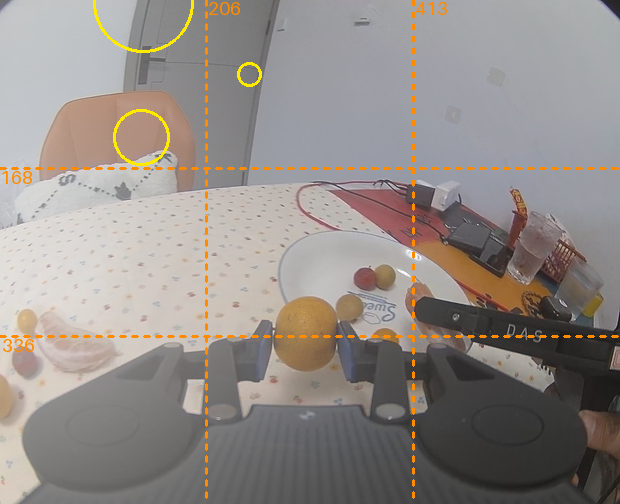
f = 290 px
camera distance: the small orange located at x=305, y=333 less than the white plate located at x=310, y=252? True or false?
true

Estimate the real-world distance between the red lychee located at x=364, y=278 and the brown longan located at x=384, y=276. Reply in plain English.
It's about 2.5 centimeters.

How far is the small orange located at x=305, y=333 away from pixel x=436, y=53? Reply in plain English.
Around 102.2 centimeters, point to point.

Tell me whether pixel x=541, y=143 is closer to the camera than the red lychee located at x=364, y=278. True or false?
false

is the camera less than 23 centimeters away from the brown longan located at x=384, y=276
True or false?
false

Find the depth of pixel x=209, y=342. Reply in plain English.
Estimated at 22.2 centimeters.

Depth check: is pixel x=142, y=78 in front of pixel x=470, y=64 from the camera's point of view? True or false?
false

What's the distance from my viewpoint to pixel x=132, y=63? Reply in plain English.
I'd say 109.5 centimeters.

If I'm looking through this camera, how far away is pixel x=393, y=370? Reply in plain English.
Around 8.0 centimeters.

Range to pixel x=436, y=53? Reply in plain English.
It's roughly 71.0 centimeters from the lens.

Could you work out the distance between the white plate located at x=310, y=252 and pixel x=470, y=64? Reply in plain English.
Around 84.7 centimeters, point to point.

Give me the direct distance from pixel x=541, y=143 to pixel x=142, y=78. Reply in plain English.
Somewhere around 183.3 centimeters.

